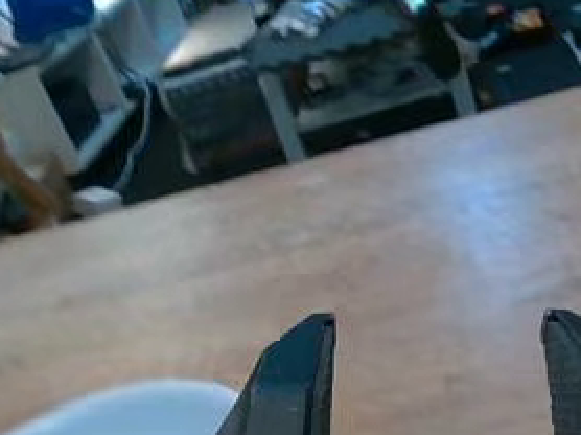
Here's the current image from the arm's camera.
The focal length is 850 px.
**So which is further, the surface at x=448, y=314 or the surface at x=289, y=377?**
The surface at x=448, y=314.

**Please estimate how far the surface at x=289, y=377 lies from the surface at x=400, y=226.**
About 39.8 centimetres.

**Estimate how far from the lens the surface at x=143, y=293 is.**
About 52.0 centimetres.

**Say the depth of the surface at x=577, y=231.**
About 41.3 centimetres.

**Distance, the surface at x=577, y=264 to the surface at x=577, y=231?**
About 3.1 centimetres.

**How far does the surface at x=452, y=396 lie from the point of view of this shot?**
About 33.5 centimetres.

